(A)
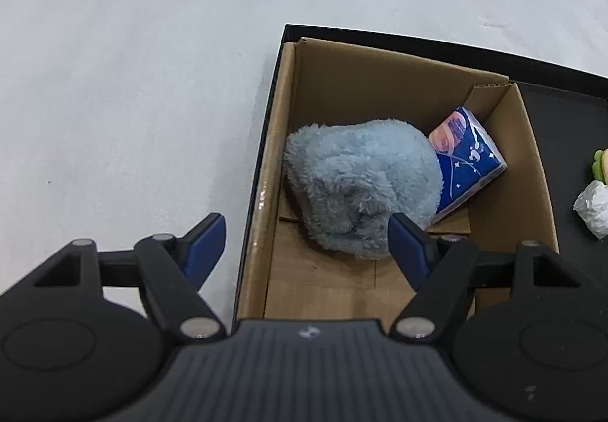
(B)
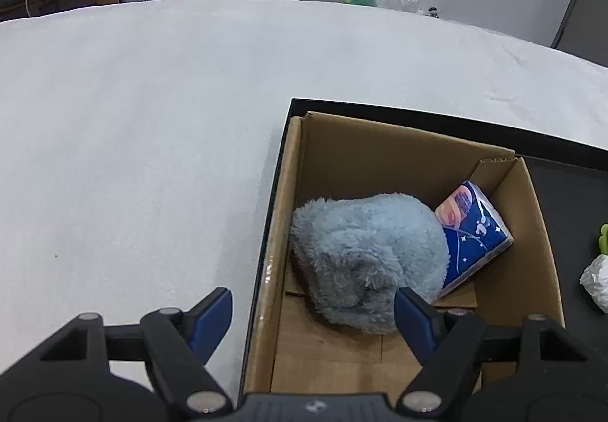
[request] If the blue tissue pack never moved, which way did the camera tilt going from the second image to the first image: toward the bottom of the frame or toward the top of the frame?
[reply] Toward the bottom of the frame
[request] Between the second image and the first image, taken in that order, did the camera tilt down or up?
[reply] Down
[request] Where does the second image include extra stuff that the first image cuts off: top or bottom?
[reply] Top
